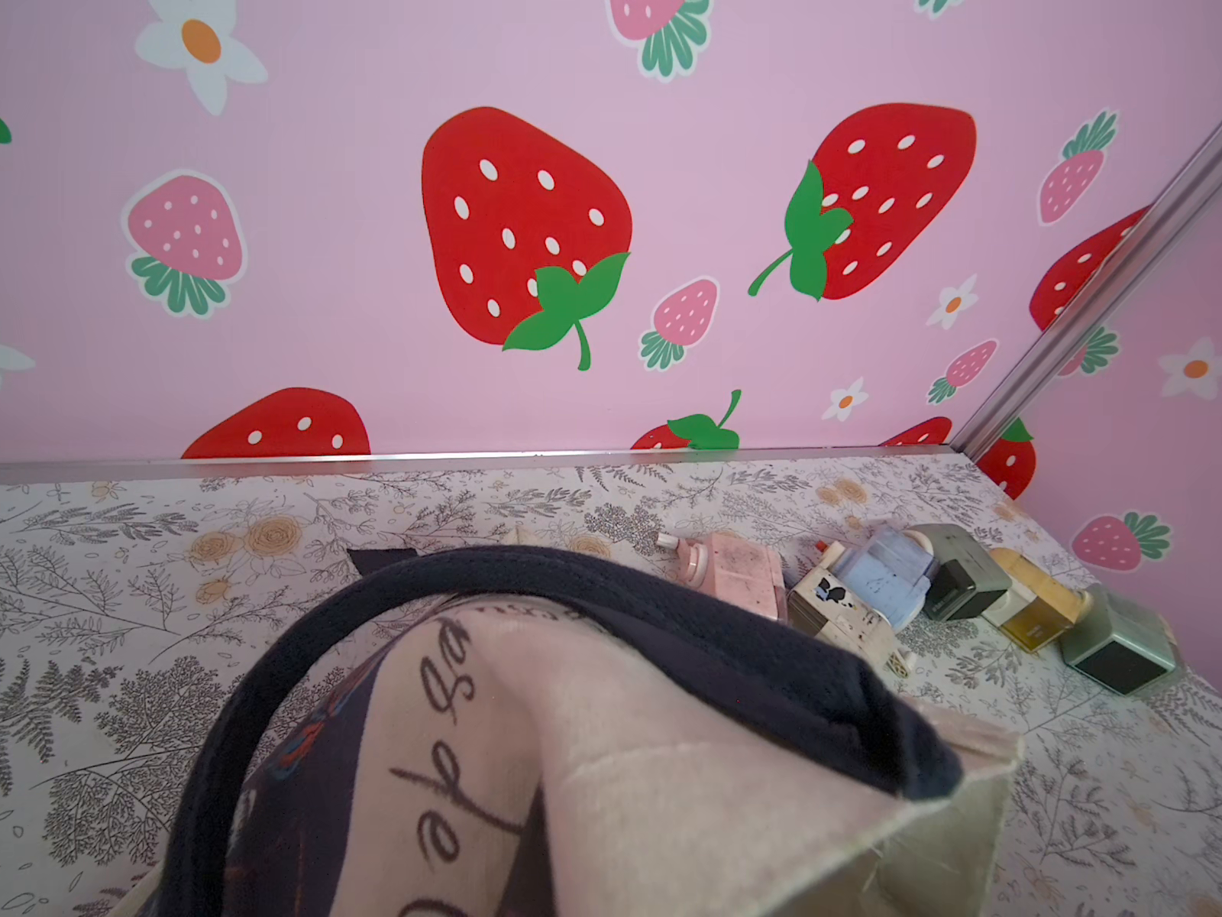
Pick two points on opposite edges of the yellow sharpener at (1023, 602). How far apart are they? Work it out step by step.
True size ≈ 6.4 cm
Edges: (1004, 633), (1043, 571)
Apparent size = √((1043 − 1004)² + (633 − 571)²) = 73 px
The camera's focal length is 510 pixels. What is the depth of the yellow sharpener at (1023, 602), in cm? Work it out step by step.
Depth = focal length × true size ÷ apparent size = 510 × 6.4 ÷ 73 = 44.7 cm
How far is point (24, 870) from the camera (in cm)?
24.9
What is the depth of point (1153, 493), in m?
0.596
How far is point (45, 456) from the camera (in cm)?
41.1
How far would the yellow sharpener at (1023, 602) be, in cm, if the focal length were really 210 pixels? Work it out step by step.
Depth = focal length × true size ÷ apparent size = 210 × 6.4 ÷ 73 = 18.4 cm
